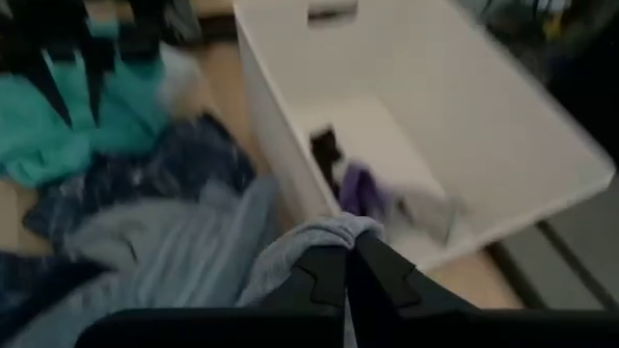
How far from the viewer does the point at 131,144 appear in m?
0.47

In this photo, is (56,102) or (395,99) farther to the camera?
(395,99)

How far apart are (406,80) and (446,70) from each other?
0.276 ft

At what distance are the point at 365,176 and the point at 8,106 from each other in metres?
0.51

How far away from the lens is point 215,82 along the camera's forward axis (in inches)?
25.19

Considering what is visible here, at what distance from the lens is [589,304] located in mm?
492

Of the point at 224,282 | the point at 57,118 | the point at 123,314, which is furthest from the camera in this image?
the point at 57,118

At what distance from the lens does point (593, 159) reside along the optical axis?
1.151 feet

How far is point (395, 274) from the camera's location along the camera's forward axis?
6.9cm

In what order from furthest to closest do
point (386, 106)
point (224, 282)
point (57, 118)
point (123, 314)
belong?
point (386, 106)
point (57, 118)
point (224, 282)
point (123, 314)

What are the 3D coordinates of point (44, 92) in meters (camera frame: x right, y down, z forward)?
(-0.260, -0.079, 0.329)

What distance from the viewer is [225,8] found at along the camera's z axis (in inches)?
28.88

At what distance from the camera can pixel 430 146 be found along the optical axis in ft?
1.83

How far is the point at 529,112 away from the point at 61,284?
54.1 cm

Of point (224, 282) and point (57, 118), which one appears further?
point (57, 118)

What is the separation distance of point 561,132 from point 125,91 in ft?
1.72

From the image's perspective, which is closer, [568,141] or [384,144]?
[568,141]

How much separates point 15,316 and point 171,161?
0.23 meters

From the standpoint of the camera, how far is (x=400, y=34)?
54.3 centimetres

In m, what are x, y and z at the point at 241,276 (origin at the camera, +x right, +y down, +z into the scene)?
(-0.064, 0.096, 0.312)

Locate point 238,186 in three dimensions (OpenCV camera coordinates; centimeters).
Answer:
(-9.9, 1.8, 46.7)

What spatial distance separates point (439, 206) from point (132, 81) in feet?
1.54

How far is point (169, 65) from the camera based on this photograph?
476 mm
